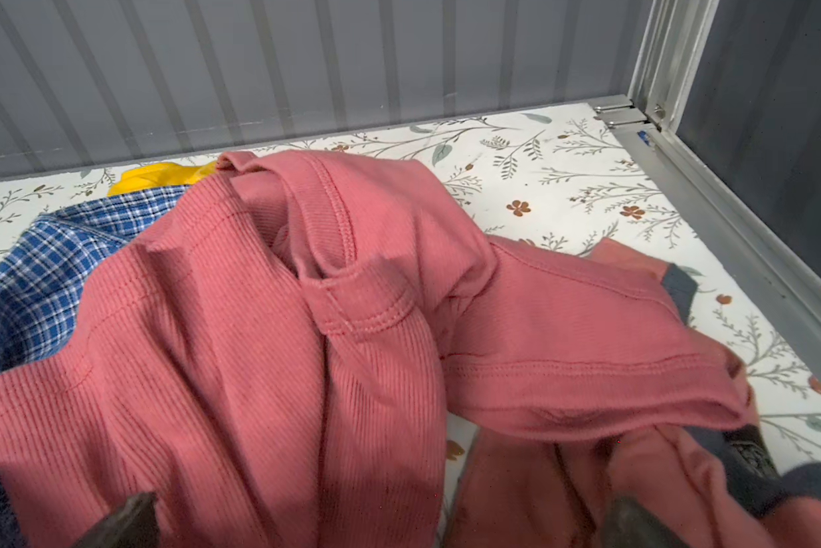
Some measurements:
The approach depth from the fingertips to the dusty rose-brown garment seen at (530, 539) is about 4.4 centimeters.
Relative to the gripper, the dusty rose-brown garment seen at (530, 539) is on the right.
